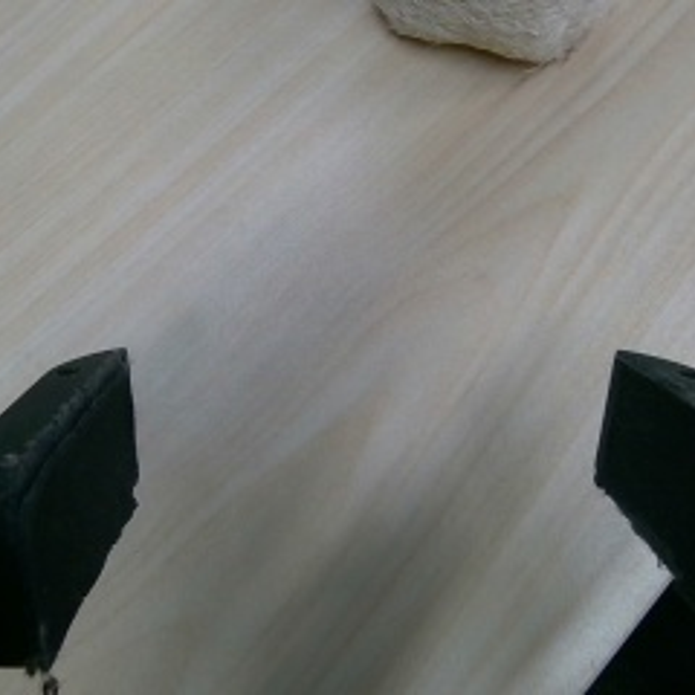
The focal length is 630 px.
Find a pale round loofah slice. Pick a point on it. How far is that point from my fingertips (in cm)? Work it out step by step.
Where the fingertips would meet: at (366, 389), depth ≈ 11.4 cm
Pale round loofah slice: at (511, 36), depth ≈ 15.7 cm
Ahead = object depth - fingertip depth = 15.7 - 11.4 = 4.3 cm
Right of the fingertips ≈ 4.0 cm
Down from the fingertips ≈ -8.6 cm
Distance = sqrt(ahead^2 + right^2 + down^2) = sqrt(4.3^2 + 4.0^2 + (-8.6)^2) = 10.4 cm
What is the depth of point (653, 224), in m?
0.148
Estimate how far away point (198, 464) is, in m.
0.144
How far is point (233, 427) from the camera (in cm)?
14.5
